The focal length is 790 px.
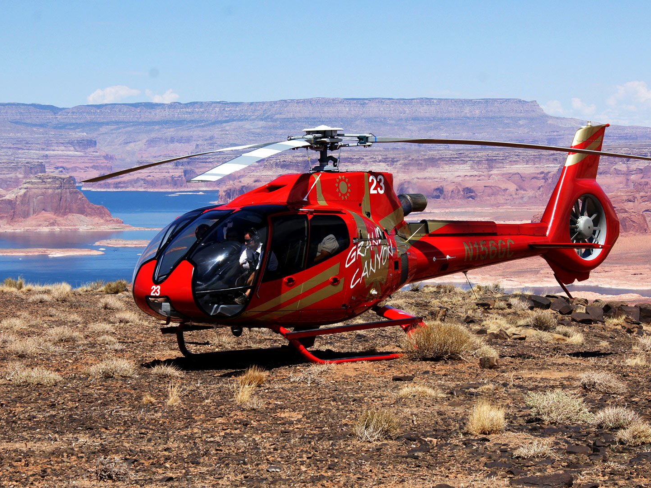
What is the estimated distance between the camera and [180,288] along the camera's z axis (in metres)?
10.7

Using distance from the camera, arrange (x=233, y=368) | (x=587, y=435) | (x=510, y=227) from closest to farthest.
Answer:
(x=587, y=435) < (x=233, y=368) < (x=510, y=227)

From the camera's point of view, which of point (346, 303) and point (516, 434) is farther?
point (346, 303)

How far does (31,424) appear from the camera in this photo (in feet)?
27.8

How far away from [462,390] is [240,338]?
6.30m

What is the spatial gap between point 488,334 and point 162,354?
7.02 meters

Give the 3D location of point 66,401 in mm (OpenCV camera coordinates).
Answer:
(-3162, 1921, 9554)

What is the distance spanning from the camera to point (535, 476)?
665cm

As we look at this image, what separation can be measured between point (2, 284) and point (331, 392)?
67.8 feet

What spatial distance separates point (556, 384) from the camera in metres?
10.8

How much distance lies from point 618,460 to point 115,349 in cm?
930

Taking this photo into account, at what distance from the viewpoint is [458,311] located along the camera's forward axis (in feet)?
68.6

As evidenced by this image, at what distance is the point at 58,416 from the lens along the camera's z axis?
8.84 metres

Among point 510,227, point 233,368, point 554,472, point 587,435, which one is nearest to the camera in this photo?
point 554,472

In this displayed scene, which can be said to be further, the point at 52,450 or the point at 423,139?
the point at 423,139

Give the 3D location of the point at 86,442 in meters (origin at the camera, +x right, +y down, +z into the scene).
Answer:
(-2.38, 1.97, 7.80)

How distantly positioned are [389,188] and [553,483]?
25.8 feet

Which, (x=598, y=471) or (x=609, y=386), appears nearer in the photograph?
(x=598, y=471)

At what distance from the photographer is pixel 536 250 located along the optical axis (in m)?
16.1

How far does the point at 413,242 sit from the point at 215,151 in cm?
517

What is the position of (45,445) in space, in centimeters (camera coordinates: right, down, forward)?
(-273, 197, 764)

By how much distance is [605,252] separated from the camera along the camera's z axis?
1706 centimetres

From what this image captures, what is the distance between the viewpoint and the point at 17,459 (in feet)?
23.4
